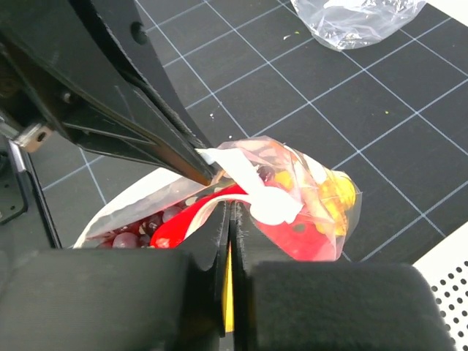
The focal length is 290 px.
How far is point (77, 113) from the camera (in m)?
0.139
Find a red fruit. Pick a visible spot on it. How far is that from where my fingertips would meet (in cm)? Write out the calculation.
Where the fingertips would meet: pixel (229, 209), depth ≈ 14.9 cm
Red fruit: pixel (126, 240), depth ≈ 22.3 cm
Ahead = object depth - fingertip depth = 22.3 - 14.9 = 7.4 cm
Right of the fingertips ≈ -8.2 cm
Down from the fingertips ≈ 3.3 cm
Straight-line distance = √(ahead² + right² + down²) = √(7.4² + (-8.2)² + 3.3²) = 11.5 cm
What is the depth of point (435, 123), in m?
0.390
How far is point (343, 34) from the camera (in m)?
0.451
